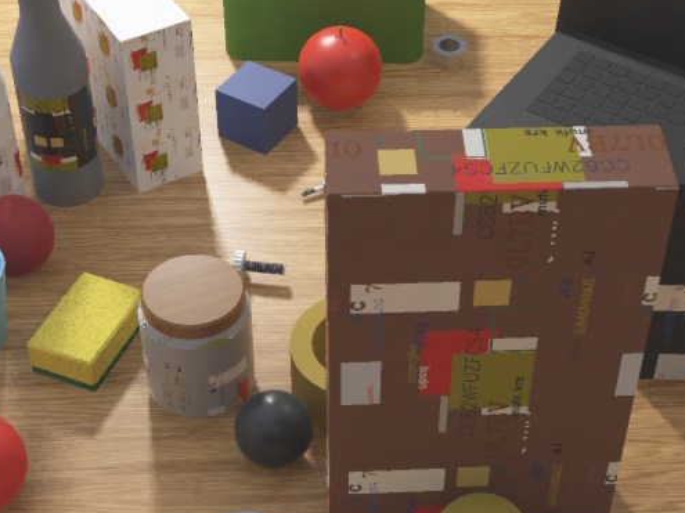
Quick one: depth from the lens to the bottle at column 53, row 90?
About 119.4 cm.

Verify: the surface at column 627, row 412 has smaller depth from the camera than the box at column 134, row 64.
Yes.

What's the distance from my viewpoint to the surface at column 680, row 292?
About 107.1 cm.

